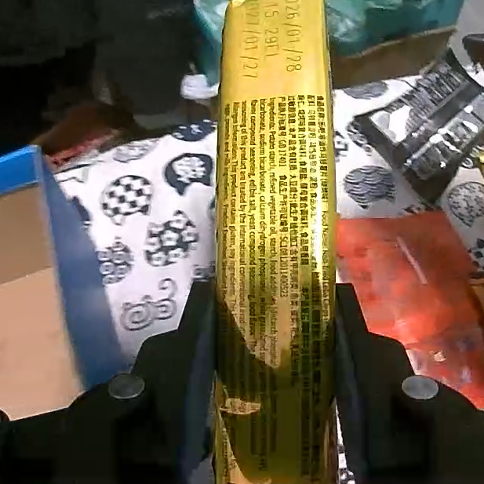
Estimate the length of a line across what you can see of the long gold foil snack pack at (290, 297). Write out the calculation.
True size ≈ 2.8 cm
Edges: (215, 297), (335, 297)
Size in pixels = 335 - 215 = 120 px
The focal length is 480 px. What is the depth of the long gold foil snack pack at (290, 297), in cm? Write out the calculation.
Distance from the camera = focal length * true size / size in pixels = 480 * 2.8 / 120 = 11.2 cm
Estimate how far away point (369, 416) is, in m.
0.073
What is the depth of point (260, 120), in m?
0.120
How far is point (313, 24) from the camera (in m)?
0.125
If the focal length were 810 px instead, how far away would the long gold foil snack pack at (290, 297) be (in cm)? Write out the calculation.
Distance from the camera = focal length * true size / size in pixels = 810 * 2.8 / 120 = 18.9 cm
